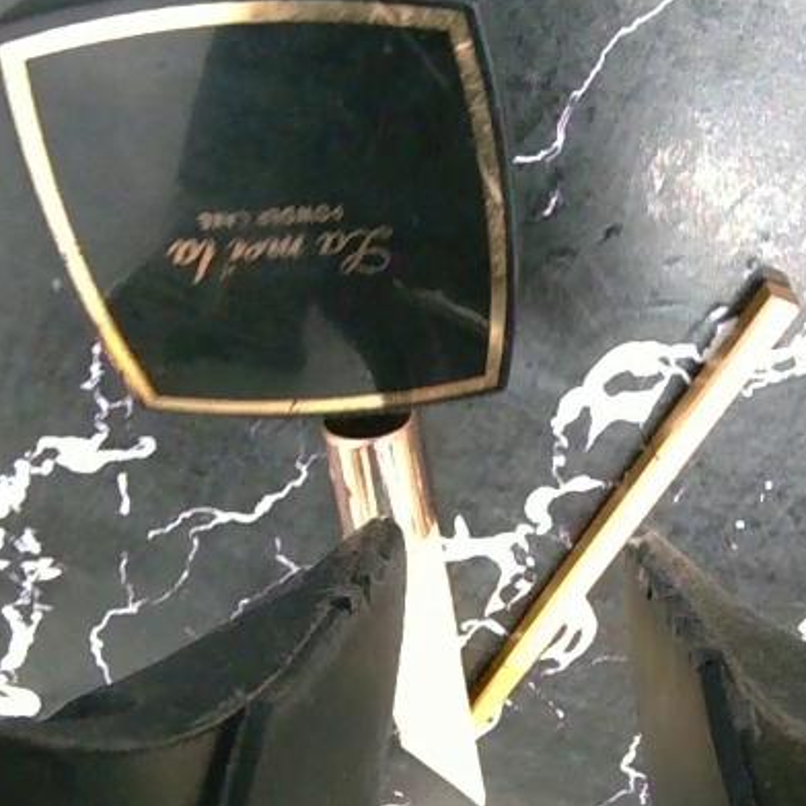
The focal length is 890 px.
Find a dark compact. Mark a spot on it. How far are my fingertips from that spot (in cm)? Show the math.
Where the fingertips would meet: at (510, 534), depth ≈ 14.9 cm
Dark compact: at (253, 105), depth ≈ 11.4 cm
Ahead = object depth - fingertip depth = 11.4 - 14.9 = -3.5 cm
Right of the fingertips ≈ -3.2 cm
Down from the fingertips ≈ -5.9 cm
Straight-line distance = √(ahead² + right² + down²) = √((-3.5)² + (-3.2)² + (-5.9)²) = 7.6 cm
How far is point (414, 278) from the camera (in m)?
0.13
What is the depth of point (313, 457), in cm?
17.8
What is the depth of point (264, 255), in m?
0.13
